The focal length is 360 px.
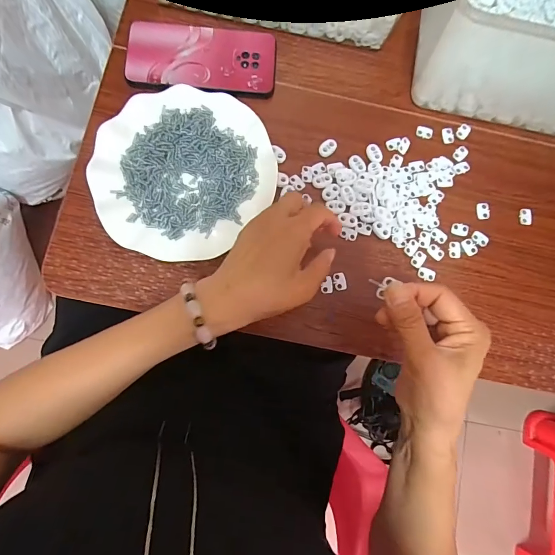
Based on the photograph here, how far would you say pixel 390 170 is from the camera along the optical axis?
0.41 meters

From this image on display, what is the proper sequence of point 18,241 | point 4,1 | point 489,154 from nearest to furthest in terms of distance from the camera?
1. point 489,154
2. point 4,1
3. point 18,241

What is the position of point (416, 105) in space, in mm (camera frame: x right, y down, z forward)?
(164, -203, 420)

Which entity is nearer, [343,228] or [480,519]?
[343,228]

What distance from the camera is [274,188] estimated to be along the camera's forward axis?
0.37 meters

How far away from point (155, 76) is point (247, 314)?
0.30m

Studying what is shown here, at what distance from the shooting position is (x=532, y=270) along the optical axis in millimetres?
405

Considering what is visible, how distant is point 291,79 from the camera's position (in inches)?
16.80

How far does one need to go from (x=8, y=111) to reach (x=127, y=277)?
0.45 m

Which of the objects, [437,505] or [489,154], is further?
[489,154]

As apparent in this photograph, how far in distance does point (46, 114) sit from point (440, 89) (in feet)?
2.01

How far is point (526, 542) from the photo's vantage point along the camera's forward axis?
2.801ft

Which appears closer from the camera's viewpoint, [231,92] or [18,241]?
[231,92]

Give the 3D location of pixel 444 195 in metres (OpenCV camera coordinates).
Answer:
(0.189, -0.093, 0.404)

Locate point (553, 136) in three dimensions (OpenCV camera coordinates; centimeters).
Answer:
(32.7, -16.7, 42.2)

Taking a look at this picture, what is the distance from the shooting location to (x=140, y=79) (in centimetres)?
39.3

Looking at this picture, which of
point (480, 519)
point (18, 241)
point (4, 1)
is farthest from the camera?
point (480, 519)

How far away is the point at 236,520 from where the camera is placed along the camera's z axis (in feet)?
1.14

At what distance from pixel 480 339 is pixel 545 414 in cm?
85.7

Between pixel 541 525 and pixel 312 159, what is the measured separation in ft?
3.38

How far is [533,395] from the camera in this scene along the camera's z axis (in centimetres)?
89.9

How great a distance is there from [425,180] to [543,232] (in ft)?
0.50

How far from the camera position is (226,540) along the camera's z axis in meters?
0.34
